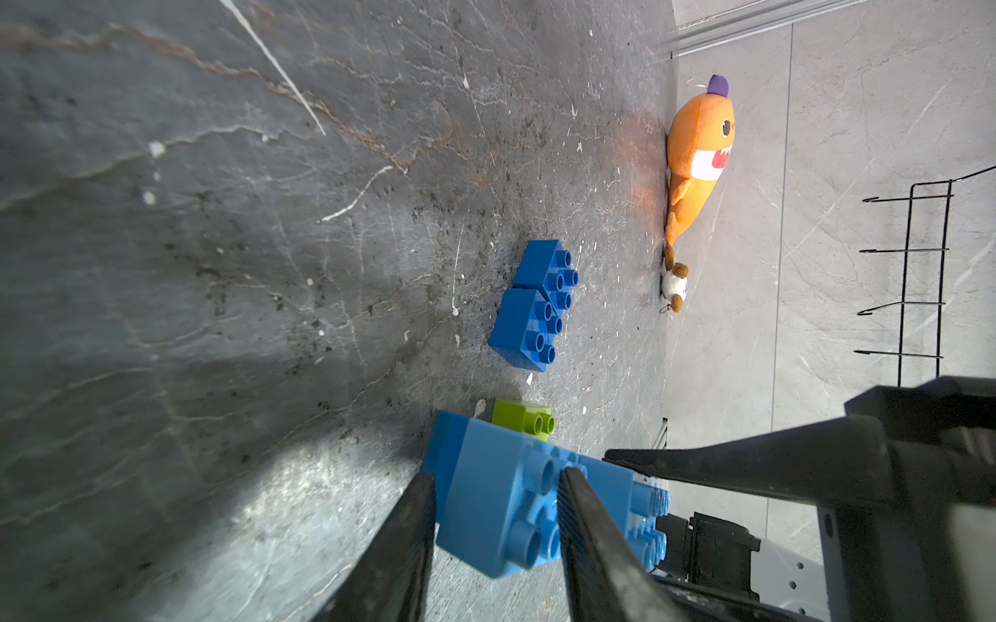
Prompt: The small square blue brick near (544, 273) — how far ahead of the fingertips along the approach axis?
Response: 10.8 cm

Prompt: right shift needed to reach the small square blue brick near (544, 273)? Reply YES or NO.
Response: YES

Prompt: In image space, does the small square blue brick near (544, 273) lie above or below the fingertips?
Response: above

